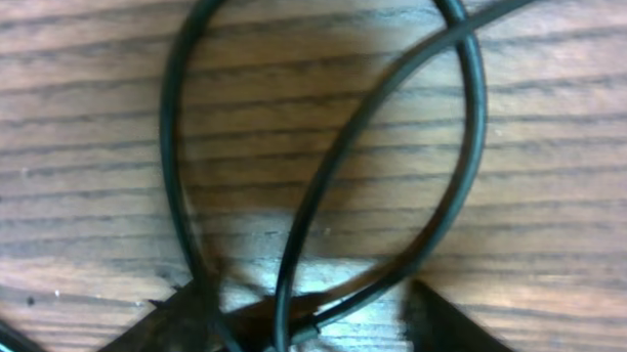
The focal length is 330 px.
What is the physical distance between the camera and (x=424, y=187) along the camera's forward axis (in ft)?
0.299

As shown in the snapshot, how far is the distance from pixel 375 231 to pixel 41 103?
9.5 centimetres

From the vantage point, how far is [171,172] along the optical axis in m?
0.088

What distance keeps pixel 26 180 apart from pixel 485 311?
140 mm

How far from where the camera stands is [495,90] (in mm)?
83

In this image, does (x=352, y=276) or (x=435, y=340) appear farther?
(x=352, y=276)

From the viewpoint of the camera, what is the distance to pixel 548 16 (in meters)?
0.078

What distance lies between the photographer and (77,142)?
8.8 centimetres

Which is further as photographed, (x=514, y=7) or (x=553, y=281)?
(x=553, y=281)

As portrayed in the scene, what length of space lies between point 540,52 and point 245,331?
0.370 feet

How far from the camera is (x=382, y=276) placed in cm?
9.8

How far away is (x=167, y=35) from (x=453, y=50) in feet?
0.228

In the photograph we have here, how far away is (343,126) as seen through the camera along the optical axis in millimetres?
86

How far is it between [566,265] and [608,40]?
6.3 centimetres

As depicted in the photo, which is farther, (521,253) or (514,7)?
(521,253)

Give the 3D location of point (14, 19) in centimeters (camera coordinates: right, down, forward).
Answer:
(-7.1, -3.7, 7.9)

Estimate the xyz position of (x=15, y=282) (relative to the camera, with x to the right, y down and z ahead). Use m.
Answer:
(-0.091, 0.033, 0.102)

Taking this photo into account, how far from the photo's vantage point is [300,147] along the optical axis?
88 mm

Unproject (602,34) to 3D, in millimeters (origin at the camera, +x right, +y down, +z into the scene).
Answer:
(70, -34, 79)

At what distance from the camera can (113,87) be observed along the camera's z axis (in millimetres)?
83

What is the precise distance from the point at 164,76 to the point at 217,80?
0.013 meters
